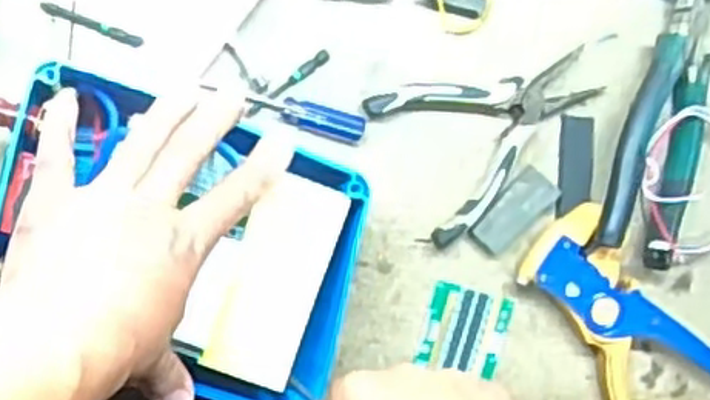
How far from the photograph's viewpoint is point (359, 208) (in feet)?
1.766

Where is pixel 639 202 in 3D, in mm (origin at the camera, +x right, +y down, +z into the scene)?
(179, 2, 612)

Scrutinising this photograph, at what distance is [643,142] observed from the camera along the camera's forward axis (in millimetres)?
600

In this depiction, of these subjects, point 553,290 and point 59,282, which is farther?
point 553,290

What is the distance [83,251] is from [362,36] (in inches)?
10.06

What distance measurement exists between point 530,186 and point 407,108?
0.314ft

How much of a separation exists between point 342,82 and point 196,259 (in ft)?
0.609

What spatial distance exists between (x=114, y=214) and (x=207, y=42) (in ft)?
0.557

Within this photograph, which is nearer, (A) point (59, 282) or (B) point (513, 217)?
(A) point (59, 282)

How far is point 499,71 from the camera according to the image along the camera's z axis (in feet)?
2.019

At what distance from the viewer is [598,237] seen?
0.604 metres

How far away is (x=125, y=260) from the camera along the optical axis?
42.4 cm

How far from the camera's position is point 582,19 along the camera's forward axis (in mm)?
626

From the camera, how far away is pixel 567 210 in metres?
0.624

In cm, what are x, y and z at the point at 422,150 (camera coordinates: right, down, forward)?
(4.2, -3.1, 60.9)

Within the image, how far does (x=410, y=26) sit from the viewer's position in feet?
2.010

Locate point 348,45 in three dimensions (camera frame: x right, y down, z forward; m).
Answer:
(-0.005, -0.097, 0.603)

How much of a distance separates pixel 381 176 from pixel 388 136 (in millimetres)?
26

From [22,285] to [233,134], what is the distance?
168mm

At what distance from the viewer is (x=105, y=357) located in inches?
14.41
